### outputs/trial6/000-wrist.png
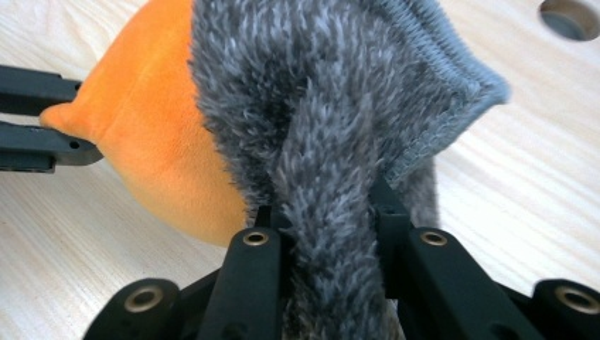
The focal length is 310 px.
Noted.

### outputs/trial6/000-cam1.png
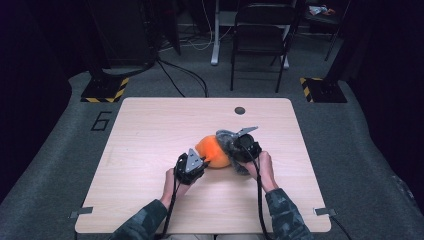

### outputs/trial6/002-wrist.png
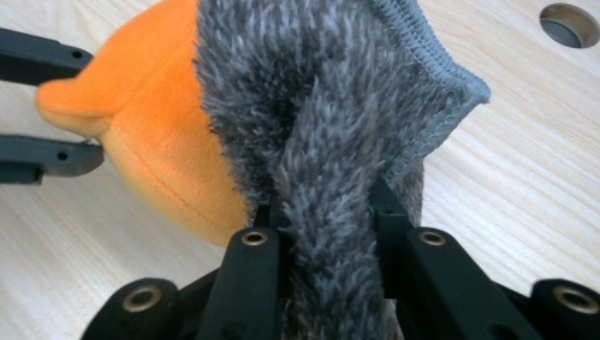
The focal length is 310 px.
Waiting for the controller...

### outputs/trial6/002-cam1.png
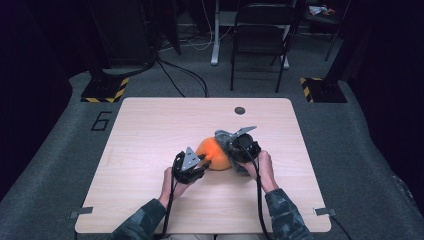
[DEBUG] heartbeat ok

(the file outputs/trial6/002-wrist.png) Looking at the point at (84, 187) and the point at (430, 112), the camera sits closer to the point at (430, 112).
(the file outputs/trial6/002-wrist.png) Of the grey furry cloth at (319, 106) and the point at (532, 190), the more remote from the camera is the point at (532, 190).
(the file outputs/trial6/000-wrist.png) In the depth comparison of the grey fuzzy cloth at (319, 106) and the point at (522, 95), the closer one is the grey fuzzy cloth at (319, 106).
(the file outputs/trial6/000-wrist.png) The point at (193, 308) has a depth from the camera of 2.5 inches.
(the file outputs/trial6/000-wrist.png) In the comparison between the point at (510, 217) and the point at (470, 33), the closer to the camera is the point at (510, 217).
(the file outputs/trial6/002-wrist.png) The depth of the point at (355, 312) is 2.7 inches.
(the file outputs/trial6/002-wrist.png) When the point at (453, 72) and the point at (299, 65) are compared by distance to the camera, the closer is the point at (299, 65).
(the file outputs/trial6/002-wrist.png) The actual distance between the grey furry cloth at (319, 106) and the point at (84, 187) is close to 7.4 inches.
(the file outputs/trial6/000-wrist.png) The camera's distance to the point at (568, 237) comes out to 7.2 inches.
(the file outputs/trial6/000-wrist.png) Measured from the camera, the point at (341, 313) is 2.7 inches away.
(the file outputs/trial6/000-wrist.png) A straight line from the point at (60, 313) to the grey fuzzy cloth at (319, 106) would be 7.2 inches long.
